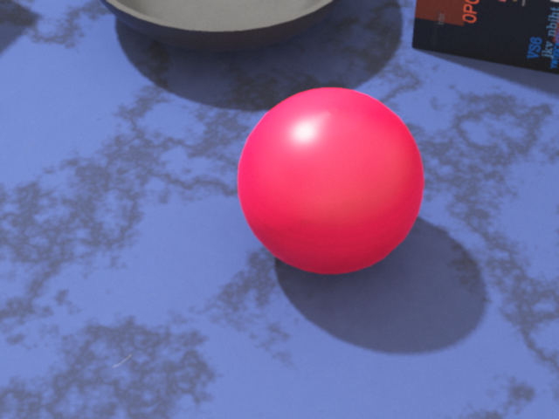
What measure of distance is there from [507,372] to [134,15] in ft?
0.704

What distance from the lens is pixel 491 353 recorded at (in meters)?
0.430

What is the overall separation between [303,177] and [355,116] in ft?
0.094

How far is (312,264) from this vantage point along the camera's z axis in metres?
0.428

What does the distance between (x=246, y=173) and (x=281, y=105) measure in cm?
2.7

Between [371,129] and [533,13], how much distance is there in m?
0.139

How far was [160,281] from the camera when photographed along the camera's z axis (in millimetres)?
453

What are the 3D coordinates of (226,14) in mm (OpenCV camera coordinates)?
(-24, -89, 562)

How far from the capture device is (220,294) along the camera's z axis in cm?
44.9

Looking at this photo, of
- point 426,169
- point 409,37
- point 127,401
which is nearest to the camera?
point 127,401

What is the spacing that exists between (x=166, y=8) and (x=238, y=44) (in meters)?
0.064

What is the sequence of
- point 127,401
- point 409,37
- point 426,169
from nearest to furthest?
1. point 127,401
2. point 426,169
3. point 409,37

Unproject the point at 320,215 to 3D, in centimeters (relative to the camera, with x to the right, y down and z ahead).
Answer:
(1.4, 0.2, 41.2)

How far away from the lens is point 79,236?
1.540ft

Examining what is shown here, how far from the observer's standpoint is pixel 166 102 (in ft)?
1.722

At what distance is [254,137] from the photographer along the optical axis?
0.430 m

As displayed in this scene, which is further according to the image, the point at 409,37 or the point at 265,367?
the point at 409,37

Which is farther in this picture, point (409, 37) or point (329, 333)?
point (409, 37)

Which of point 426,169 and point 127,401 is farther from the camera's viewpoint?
point 426,169

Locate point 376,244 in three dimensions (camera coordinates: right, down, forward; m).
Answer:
(0.033, 0.012, 0.423)

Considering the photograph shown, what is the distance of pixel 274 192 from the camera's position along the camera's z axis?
0.416 m

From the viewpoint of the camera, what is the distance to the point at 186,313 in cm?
44.2

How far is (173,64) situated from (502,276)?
0.180 metres
